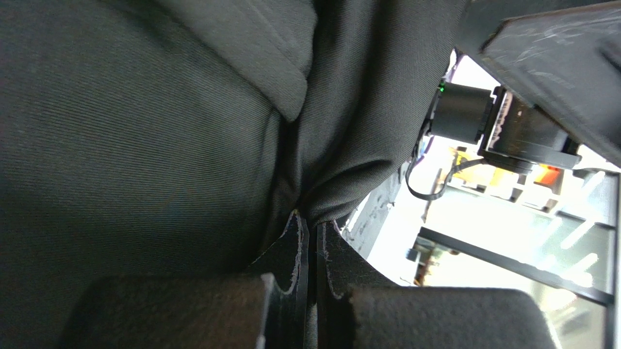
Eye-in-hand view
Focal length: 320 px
**Question:** Find the depth of the black fabric at <145, 145>. In cm, please. Answer in JSON.
**Answer:** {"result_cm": 8.0}

**Question:** what depth is point <501, 160> at
In cm, please. Answer in JSON.
**Answer:** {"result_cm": 32.0}

**Question:** How far away does point <575, 327> sit from the point where this was shot? In cm, please. Answer in JSON.
**Answer:** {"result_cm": 301.2}

**Question:** I'd like the distance from the camera to point <261, 145>. In cm, please. Answer in JSON.
**Answer:** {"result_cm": 11.9}

**Question:** Would you say point <583, 75> or point <90, 178> is farther from the camera? Answer in JSON.
**Answer:** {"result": "point <583, 75>"}

**Question:** Depth estimate for point <134, 84>, please. In cm, please. Answer in JSON.
**Answer:** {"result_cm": 7.3}

**Question:** Depth of point <163, 93> from the viewer? In cm, please. Answer in JSON.
**Answer:** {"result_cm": 8.0}

